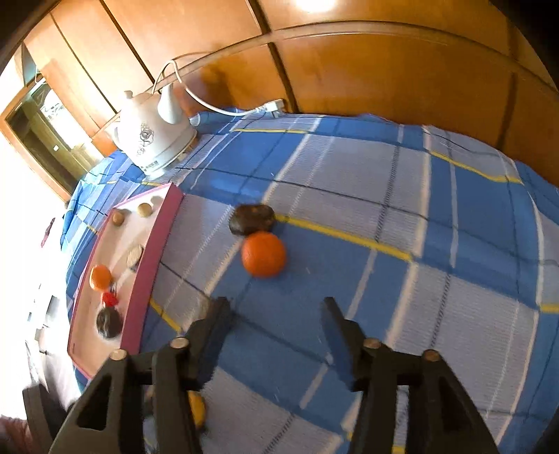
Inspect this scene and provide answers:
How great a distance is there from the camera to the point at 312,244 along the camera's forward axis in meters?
0.204

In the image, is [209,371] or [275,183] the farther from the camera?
[275,183]

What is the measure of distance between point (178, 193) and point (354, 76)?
0.334m

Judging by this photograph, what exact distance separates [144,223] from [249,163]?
0.199 meters

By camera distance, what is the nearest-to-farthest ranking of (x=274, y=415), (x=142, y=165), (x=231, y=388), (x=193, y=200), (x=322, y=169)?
(x=274, y=415), (x=231, y=388), (x=322, y=169), (x=193, y=200), (x=142, y=165)

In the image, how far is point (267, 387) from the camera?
14.9 cm

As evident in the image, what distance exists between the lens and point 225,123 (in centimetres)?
41.6

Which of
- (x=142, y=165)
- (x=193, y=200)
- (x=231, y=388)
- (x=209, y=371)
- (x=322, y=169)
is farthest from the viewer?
(x=142, y=165)

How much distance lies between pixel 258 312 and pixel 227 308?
0.275ft

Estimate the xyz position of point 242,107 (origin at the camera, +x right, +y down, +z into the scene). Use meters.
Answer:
(-0.072, -0.304, 0.403)

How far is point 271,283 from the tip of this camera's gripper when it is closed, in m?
0.068

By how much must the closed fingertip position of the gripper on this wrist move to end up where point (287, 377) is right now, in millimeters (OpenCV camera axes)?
(9, 71, 20)

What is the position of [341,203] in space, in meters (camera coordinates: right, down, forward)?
(0.070, -0.043, 0.216)

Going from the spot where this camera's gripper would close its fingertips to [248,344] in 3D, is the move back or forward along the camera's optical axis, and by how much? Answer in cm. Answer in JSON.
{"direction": "forward", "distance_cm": 4.4}

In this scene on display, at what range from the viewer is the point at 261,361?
0.533ft

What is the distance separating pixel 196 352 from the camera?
7.0cm

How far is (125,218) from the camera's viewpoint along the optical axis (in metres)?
0.348

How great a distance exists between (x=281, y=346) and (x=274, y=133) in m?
0.312

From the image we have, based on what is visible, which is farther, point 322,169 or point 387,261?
point 322,169

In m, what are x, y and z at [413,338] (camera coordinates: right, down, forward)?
(0.110, 0.076, 0.133)

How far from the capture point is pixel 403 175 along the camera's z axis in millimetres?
207

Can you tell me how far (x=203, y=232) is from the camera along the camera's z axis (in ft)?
0.837

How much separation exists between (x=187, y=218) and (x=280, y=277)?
16.4 centimetres

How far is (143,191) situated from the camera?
1.259 feet

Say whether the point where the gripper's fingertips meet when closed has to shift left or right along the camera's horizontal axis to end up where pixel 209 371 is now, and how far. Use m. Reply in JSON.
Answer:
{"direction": "left", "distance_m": 0.026}

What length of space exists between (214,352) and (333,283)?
12.7 centimetres

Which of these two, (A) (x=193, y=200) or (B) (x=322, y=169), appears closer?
(B) (x=322, y=169)
